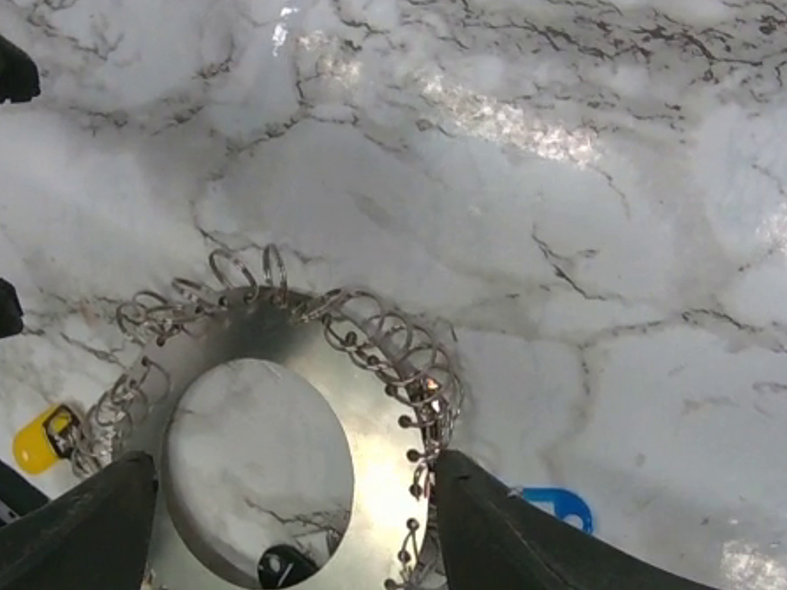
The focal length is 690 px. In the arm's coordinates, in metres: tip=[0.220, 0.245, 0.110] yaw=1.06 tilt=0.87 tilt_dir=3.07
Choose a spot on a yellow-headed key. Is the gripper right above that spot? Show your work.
Yellow-headed key: pixel (39, 441)
Where the gripper would land: (421, 407)
Gap right in the image: about -0.184 m
Gap up in the image: about -0.027 m
Image right, in the arm's axes = (cos(yaw), sin(yaw)) = (cos(1.06), sin(1.06)) = (0.489, 0.872)
Image up, in the arm's axes = (-sin(yaw), cos(yaw)) = (-0.872, 0.489)
Move = gap right * image right + gap up * image up = -0.184 * (0.489, 0.872) + (-0.027) * (-0.872, 0.489) = (-0.066, -0.174) m
Target = tip + move = (0.220, 0.245) + (-0.066, -0.174) = (0.154, 0.071) m
Distance to move = sqrt((-0.066)^2 + (-0.174)^2) = 0.186 m
Lined up (within 0.02 m)? 0.186 >= 0.02, so no
